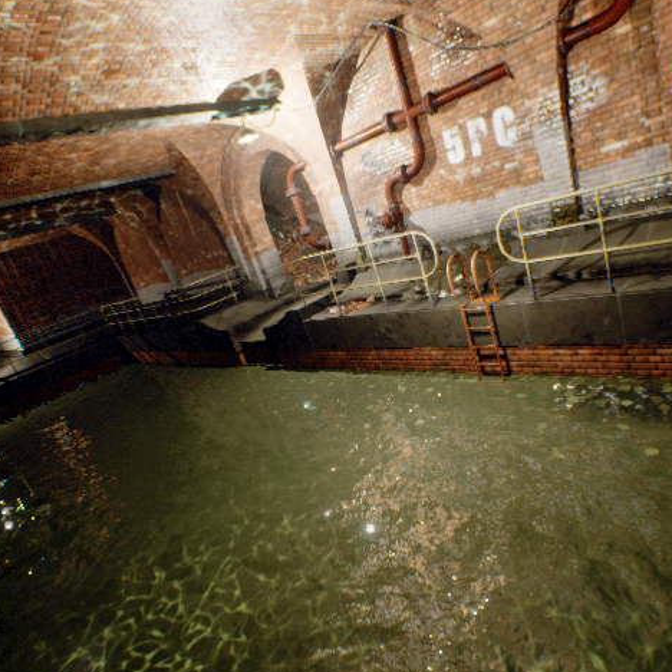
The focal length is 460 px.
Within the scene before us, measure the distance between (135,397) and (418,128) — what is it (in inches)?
638

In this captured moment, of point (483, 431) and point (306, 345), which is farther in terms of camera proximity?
point (306, 345)

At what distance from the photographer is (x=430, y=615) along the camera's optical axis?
7.97 m

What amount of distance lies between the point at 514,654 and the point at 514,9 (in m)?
9.56

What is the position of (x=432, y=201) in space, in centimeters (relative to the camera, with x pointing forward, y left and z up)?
(939, -202, 273)

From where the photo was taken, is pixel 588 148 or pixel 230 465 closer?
pixel 588 148

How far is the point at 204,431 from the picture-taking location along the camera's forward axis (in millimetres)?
17336

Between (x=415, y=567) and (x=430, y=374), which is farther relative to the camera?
(x=415, y=567)

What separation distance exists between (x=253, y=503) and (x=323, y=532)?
310 centimetres

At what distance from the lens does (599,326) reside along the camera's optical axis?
19.0ft

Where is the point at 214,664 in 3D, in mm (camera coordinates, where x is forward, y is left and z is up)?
(8797, 2299, -6311)

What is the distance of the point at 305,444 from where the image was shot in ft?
42.6

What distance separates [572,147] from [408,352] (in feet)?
14.1

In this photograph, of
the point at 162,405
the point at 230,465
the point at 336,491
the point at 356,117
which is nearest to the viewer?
the point at 356,117

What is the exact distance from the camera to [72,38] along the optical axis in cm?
562

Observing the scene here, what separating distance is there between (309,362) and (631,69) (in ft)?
25.8

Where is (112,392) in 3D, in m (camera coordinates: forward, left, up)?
(19.22, 9.01, -2.35)

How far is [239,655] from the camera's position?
28.8 ft

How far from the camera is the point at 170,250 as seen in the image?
18.1m

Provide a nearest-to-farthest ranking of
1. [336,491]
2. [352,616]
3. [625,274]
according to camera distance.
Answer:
[625,274] < [352,616] < [336,491]

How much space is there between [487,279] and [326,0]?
482 centimetres

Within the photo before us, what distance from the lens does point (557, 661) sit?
6469mm

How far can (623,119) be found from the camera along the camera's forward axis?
664 centimetres
